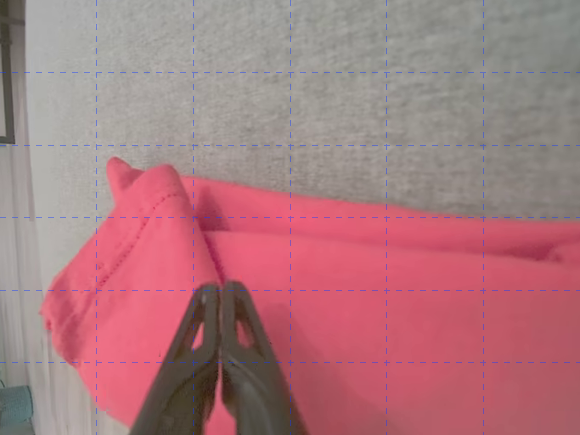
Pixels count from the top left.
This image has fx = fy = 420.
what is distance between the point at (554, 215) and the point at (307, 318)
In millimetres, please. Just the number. 54
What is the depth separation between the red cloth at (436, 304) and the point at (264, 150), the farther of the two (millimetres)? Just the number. 50
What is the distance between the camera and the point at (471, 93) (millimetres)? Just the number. 95
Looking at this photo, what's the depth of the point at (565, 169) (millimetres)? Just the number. 84
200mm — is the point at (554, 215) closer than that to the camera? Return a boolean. True
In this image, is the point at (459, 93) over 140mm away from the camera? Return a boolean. False
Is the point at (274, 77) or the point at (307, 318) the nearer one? point at (307, 318)
